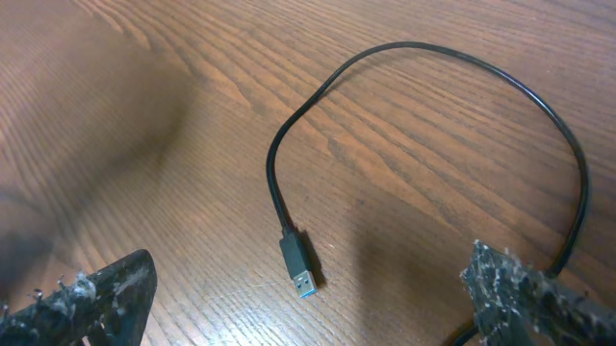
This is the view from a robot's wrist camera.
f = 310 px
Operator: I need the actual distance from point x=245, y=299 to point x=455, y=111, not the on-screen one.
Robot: 19.4 centimetres
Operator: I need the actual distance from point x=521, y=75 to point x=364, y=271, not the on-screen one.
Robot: 18.1 centimetres
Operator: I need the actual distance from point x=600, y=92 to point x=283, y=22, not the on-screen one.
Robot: 25.7 centimetres
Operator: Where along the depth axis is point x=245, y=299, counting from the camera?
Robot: 20.0 centimetres
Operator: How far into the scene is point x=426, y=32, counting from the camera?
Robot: 26.0 centimetres
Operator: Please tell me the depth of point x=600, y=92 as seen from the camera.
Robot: 20.5 centimetres
